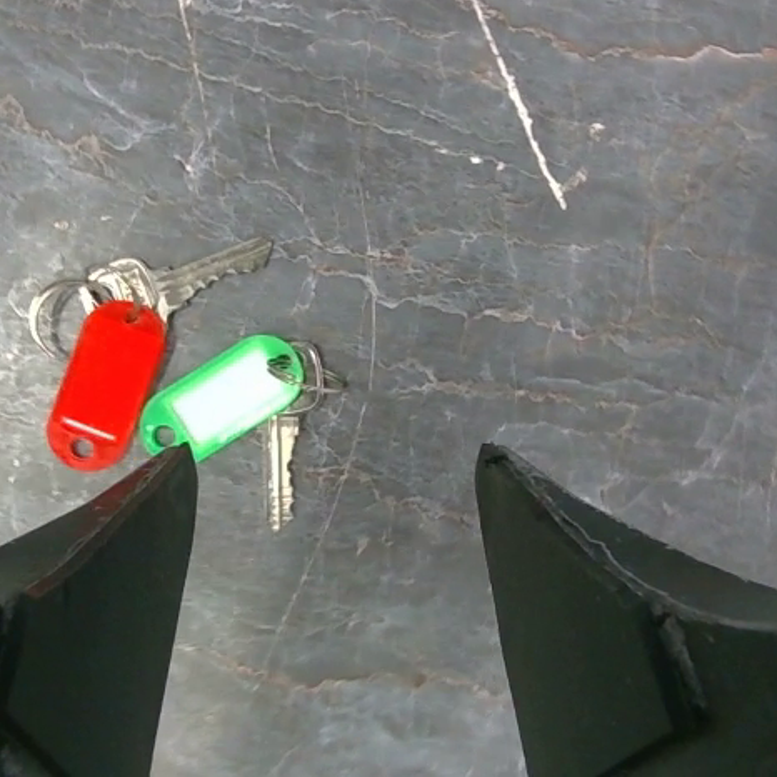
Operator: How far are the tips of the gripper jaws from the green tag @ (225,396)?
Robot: roughly 0.058 metres
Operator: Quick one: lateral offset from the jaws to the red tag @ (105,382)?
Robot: left: 0.062 metres
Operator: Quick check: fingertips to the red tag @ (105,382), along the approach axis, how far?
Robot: roughly 0.040 metres
